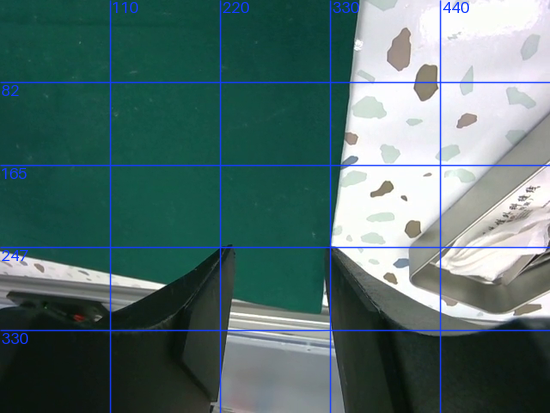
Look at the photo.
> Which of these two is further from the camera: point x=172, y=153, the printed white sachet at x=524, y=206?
point x=172, y=153
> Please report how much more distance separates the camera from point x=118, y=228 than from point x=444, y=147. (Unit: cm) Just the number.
14.6
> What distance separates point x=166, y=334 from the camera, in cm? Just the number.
6.4
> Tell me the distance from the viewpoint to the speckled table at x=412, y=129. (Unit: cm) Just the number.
20.3
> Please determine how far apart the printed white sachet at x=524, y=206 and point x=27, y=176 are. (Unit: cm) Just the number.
41.5
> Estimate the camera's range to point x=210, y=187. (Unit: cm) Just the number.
27.6
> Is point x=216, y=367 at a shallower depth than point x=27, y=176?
Yes.
